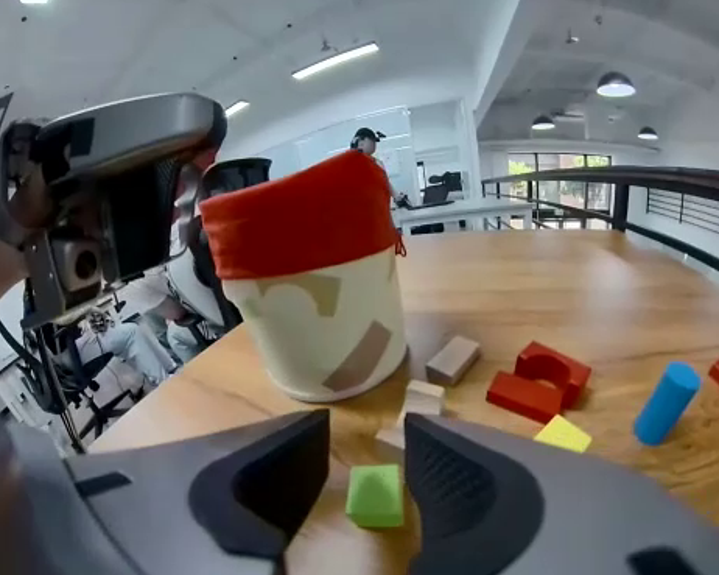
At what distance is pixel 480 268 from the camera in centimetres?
45.9

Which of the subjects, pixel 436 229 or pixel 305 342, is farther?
pixel 436 229

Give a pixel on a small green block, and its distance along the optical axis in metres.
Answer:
(375,497), 0.099 metres

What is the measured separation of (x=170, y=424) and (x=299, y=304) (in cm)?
22.9

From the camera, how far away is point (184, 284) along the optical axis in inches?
31.97

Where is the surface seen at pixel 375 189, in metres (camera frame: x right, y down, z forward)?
(0.012, -0.078, 0.180)

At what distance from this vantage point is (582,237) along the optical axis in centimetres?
53.0

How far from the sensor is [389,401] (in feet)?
0.667

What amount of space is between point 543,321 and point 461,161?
15.093ft

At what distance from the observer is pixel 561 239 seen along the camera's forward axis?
0.547m

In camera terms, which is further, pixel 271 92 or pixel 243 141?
pixel 243 141

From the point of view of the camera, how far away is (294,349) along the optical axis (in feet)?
0.630

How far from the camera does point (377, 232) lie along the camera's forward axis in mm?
188

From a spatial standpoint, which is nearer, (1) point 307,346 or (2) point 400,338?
(1) point 307,346

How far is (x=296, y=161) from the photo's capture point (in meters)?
4.263

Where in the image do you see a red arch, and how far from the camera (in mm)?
(554,370), 164 mm

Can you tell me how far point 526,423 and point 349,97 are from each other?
478.5cm

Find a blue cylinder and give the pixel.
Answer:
[663, 401]

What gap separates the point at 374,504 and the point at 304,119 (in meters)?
5.084

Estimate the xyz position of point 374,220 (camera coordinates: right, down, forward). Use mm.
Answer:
(11, -53, 183)
